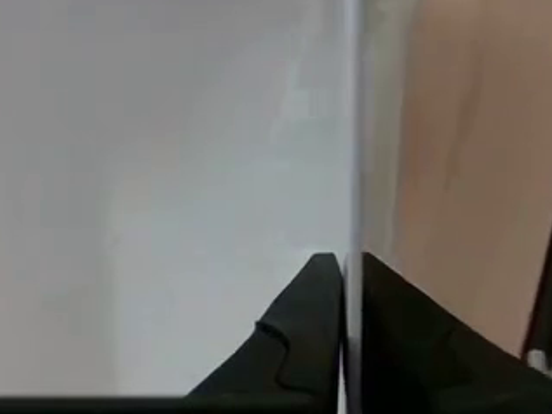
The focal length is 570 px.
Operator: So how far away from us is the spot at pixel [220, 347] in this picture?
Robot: about 23.2 cm
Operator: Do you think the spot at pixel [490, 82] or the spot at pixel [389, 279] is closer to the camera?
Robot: the spot at pixel [389, 279]
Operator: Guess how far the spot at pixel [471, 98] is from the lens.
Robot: about 24.0 cm
